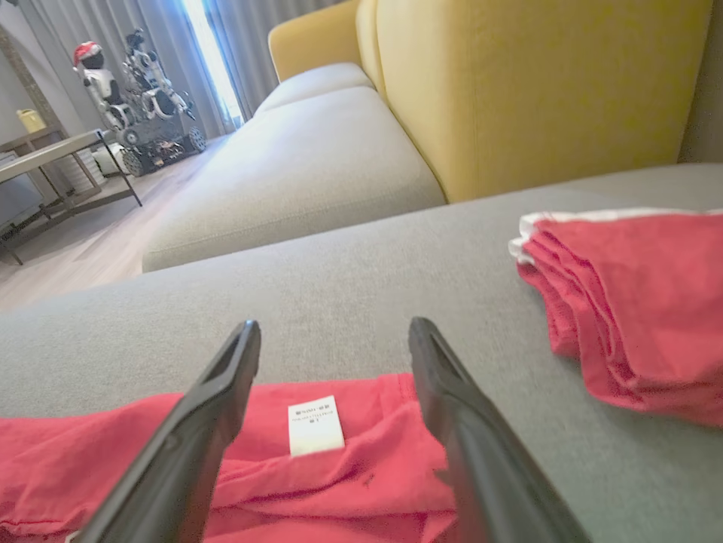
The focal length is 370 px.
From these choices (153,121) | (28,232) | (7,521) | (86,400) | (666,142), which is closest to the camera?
(7,521)

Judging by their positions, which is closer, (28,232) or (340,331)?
(340,331)

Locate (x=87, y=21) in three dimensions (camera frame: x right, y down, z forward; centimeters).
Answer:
(-233.9, -215.1, 305.3)

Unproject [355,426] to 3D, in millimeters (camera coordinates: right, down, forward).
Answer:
(-3, 80, 186)

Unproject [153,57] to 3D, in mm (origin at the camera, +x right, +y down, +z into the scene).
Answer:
(-1692, -1741, 2972)

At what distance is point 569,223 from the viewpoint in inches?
9.75

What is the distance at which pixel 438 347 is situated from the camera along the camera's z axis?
0.095 m

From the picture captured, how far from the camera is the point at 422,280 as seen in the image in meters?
0.302

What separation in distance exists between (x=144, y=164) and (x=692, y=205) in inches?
139.74

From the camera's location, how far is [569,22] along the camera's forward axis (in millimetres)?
452

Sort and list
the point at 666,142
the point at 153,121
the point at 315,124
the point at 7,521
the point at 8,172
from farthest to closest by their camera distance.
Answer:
the point at 153,121
the point at 8,172
the point at 315,124
the point at 666,142
the point at 7,521

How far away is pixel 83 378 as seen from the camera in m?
0.289

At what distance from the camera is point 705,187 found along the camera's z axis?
0.377 meters

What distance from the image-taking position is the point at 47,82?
2.955 meters

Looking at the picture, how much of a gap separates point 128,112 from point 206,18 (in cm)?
105.3

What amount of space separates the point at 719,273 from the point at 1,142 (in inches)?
145.34

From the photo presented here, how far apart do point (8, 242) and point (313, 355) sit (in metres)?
3.079

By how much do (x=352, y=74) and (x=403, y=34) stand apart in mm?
1217

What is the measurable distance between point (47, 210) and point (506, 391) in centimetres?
330.4

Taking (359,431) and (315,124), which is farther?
(315,124)

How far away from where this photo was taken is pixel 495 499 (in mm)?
60

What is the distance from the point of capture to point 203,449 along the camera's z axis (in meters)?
0.067

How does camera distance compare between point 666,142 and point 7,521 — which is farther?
point 666,142
